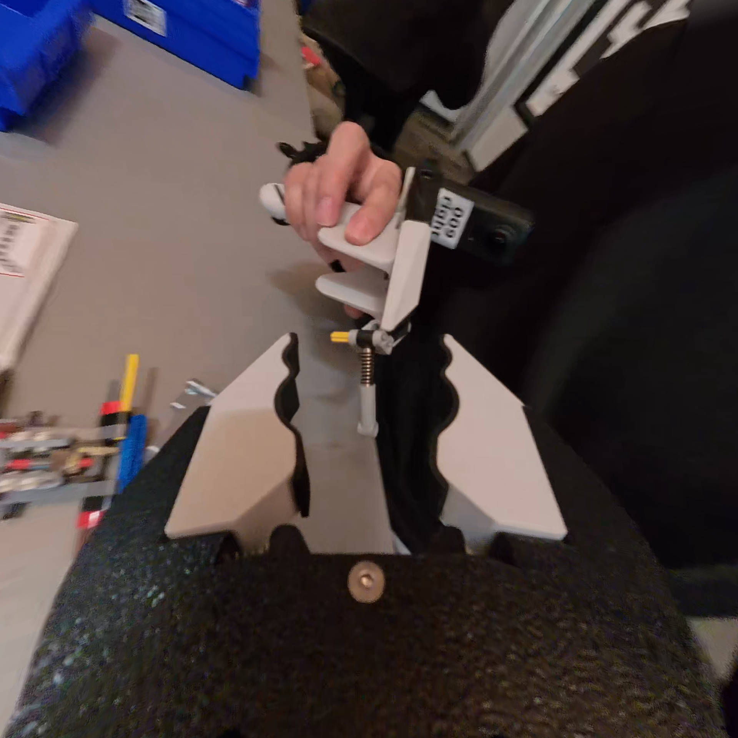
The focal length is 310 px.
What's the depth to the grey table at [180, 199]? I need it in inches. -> 12.6 in
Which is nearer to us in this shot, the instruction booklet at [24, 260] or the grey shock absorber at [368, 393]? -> the grey shock absorber
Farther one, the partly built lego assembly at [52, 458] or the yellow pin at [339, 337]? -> the partly built lego assembly
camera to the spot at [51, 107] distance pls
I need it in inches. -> 11.5 in
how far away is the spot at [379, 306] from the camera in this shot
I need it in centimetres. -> 18.2 cm
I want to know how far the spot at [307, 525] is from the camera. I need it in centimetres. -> 24.4 cm
